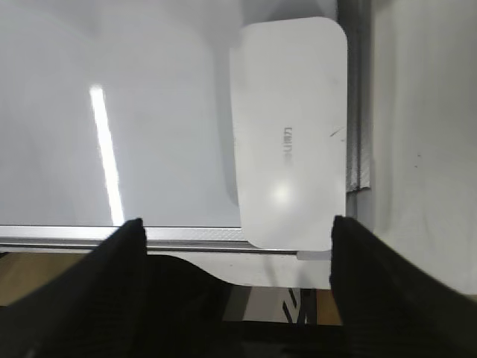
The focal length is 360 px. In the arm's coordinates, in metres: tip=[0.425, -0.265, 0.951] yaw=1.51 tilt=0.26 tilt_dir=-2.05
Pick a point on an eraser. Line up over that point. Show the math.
Eraser: at (291, 134)
Going straight down, the gripper lands at: (271, 162)
Gap right in the image: about 0.010 m
Gap up in the image: about 0.016 m
Image right, in the arm's axes = (cos(yaw), sin(yaw)) = (cos(1.51), sin(1.51)) = (0.061, 0.998)
Image up, in the arm's axes = (-sin(yaw), cos(yaw)) = (-0.998, 0.061)
Move = gap right * image right + gap up * image up = 0.010 * (0.061, 0.998) + 0.016 * (-0.998, 0.061) = (-0.015, 0.011) m
New position = tip + move = (0.425, -0.265) + (-0.015, 0.011) = (0.410, -0.254) m
Distance to move = sqrt((-0.015)^2 + 0.011^2) = 0.019 m
Lined up already (within 0.02 m)? 0.019 < 0.02, so yes
